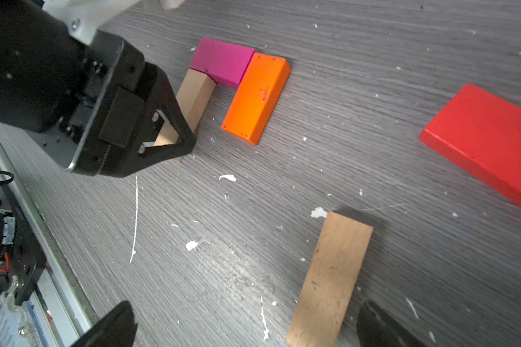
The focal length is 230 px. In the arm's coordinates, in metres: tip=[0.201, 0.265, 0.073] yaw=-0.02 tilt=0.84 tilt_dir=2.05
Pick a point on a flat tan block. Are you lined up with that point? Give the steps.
Flat tan block: at (328, 290)
Going straight down, the gripper lands at: (296, 287)
Error right in the image ≈ 0.022 m
Error up in the image ≈ 0.002 m
Image right, in the arm's axes = (cos(yaw), sin(yaw)) = (cos(-0.02), sin(-0.02)) = (1.000, -0.020)
Image up, in the arm's axes = (-sin(yaw), cos(yaw)) = (0.020, 1.000)
Move = error right × image right + error up × image up = 0.022 × (1.000, -0.020) + 0.002 × (0.020, 1.000) = (0.022, 0.002) m
Target = tip + move = (0.201, 0.265) + (0.022, 0.002) = (0.223, 0.267) m
Distance to move = √(0.022² + 0.002²) = 0.022 m
Lined up (within 0.02 m)? 0.022 ≥ 0.02, so no
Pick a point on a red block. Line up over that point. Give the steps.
Red block: at (510, 151)
Going straight down, the gripper lands at: (296, 287)
Error right in the image ≈ 0.106 m
Error up in the image ≈ 0.064 m
Image right, in the arm's axes = (cos(yaw), sin(yaw)) = (cos(-0.02), sin(-0.02)) = (1.000, -0.020)
Image up, in the arm's axes = (-sin(yaw), cos(yaw)) = (0.020, 1.000)
Move = error right × image right + error up × image up = 0.106 × (1.000, -0.020) + 0.064 × (0.020, 1.000) = (0.107, 0.062) m
Target = tip + move = (0.201, 0.265) + (0.107, 0.062) = (0.308, 0.327) m
Distance to move = √(0.107² + 0.062²) = 0.124 m
Lined up to begin with (within 0.02 m)? 0.124 ≥ 0.02, so no
